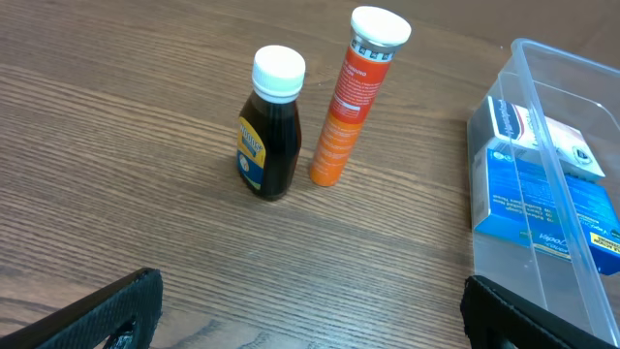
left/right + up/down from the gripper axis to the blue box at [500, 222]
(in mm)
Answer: The in-plane displacement from the gripper axis to the blue box at [500, 222] amounts to 153 millimetres to the right and 72 millimetres down.
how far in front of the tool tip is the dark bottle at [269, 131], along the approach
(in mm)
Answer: Moving straight along its axis, the tool tip reaches the level of the dark bottle at [269, 131] after 120 millimetres.
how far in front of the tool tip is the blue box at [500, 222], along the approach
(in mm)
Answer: Moving straight along its axis, the tool tip reaches the level of the blue box at [500, 222] after 139 millimetres.
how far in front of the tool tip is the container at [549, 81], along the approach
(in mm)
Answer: Moving straight along its axis, the tool tip reaches the level of the container at [549, 81] after 263 millimetres.
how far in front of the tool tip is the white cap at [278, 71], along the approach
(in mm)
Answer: Moving straight along its axis, the tool tip reaches the level of the white cap at [278, 71] after 109 millimetres.
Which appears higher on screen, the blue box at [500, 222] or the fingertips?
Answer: In the photo, the blue box at [500, 222] appears higher than the fingertips.
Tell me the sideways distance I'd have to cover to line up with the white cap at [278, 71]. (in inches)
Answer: To be in line with the white cap at [278, 71], the fingertips should slide 0.7 inches to the left.
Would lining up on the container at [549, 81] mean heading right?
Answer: Yep.
